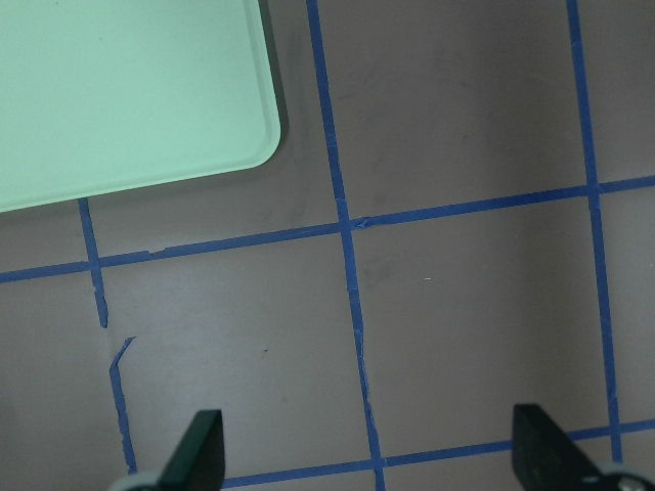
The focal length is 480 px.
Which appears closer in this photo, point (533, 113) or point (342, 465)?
point (533, 113)

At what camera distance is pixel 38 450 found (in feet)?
1.575

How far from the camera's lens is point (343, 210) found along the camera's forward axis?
45.6 cm

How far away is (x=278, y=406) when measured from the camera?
0.475 m

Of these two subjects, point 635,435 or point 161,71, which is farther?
point 635,435

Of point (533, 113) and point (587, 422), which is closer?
point (533, 113)

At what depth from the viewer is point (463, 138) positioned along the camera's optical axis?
1.475ft

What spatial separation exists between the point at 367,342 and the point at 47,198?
33.8 centimetres

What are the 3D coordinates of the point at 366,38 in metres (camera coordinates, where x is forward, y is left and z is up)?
(0.441, -0.035, 0.194)

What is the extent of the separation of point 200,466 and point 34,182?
43.1 centimetres

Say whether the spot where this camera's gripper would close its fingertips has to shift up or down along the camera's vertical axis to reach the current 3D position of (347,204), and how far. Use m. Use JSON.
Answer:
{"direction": "up", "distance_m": 0.099}

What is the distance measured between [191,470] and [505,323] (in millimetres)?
409

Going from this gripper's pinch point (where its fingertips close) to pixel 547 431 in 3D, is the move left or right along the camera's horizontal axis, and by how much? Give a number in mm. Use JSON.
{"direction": "right", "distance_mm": 46}

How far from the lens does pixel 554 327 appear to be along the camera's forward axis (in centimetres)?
46.7

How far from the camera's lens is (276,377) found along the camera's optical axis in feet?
1.549

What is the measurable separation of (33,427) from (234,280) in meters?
0.256

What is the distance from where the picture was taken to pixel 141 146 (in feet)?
1.474

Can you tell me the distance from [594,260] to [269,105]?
1.132 feet

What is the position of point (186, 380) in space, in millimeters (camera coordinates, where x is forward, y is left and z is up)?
(472, 141, -132)

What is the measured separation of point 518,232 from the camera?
18.03 inches

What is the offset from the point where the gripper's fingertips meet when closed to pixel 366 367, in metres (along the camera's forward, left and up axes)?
(0.310, -0.026, -0.062)

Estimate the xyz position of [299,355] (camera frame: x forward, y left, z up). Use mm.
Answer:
(470, 29, -107)

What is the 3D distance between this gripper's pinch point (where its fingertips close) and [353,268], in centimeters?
30.4

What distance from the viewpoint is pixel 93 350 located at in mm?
470

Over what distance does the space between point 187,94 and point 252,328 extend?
0.760 ft
